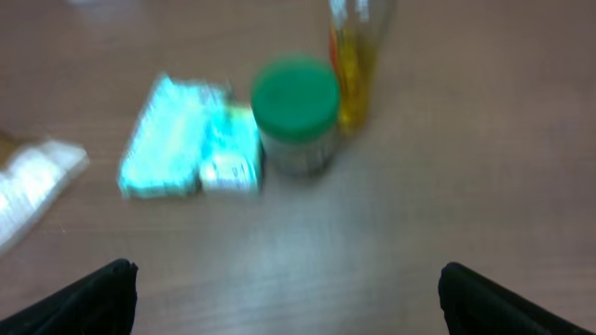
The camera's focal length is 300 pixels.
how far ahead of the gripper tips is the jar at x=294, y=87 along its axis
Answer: around 0.146 m
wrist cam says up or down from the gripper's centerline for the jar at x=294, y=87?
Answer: up
